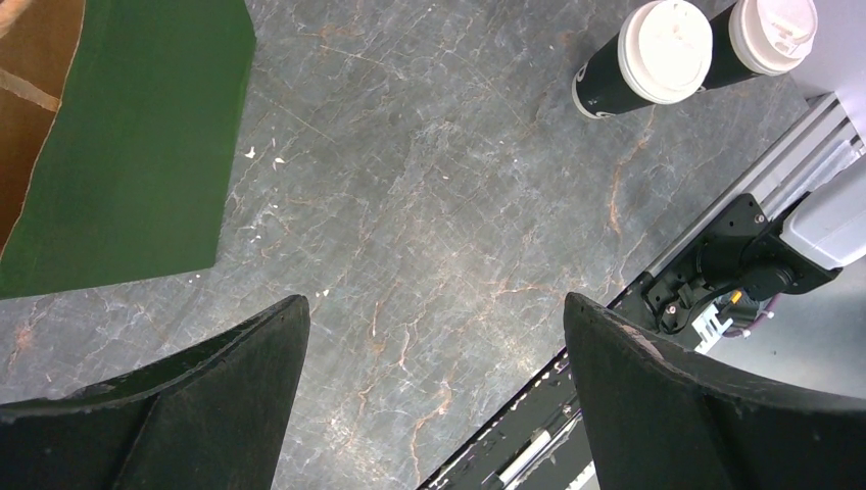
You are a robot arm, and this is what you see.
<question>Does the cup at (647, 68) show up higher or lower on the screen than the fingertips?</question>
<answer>Higher.</answer>
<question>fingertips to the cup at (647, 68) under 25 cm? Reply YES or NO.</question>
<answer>NO</answer>
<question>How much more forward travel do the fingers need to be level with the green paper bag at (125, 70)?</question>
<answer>3.2 in forward.</answer>
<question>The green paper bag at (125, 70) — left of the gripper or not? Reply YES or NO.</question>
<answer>YES</answer>
